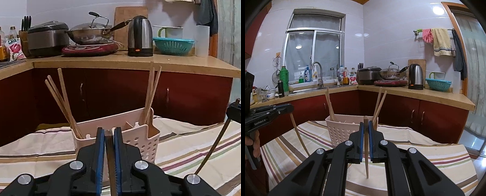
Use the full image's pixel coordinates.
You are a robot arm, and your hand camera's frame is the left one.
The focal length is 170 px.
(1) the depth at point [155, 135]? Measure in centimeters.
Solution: Around 35.2 centimeters.
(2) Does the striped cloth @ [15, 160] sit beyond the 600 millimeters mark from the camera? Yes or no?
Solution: No.
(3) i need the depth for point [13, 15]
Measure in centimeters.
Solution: Around 120.0 centimeters.
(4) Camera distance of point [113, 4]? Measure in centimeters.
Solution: Around 119.1 centimeters.
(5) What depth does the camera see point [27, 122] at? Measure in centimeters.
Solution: Around 86.5 centimeters.
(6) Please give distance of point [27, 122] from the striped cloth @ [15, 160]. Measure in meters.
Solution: Around 0.545 meters.
